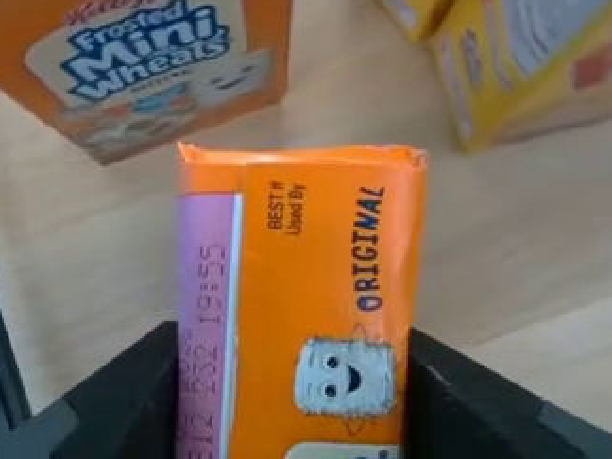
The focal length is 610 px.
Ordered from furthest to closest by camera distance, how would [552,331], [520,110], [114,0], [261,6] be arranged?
[552,331] → [520,110] → [261,6] → [114,0]

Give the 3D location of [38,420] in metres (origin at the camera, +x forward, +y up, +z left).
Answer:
(0.065, -0.021, 0.030)

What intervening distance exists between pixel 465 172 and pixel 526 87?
0.059 meters

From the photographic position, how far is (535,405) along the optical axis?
7.7 cm

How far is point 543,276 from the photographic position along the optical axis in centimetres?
21.7

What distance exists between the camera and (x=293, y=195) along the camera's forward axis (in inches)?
3.25

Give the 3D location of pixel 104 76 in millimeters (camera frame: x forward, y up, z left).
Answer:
(147, 38, 50)

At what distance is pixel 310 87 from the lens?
225 mm

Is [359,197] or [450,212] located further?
[450,212]

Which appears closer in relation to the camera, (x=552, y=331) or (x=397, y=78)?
(x=397, y=78)

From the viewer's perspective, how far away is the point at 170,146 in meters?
0.218

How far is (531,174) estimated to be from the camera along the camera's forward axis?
0.222 metres

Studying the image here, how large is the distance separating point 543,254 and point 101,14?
16.4cm

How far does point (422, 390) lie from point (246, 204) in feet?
0.120

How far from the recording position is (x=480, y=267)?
0.712 feet

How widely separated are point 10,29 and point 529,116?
0.479 ft

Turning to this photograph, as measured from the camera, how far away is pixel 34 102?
0.479 ft

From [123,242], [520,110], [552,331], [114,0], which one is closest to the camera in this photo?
[114,0]

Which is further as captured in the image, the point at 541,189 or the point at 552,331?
the point at 552,331

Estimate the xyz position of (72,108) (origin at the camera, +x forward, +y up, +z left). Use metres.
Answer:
(0.157, 0.032, 0.062)

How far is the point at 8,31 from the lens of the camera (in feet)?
0.369
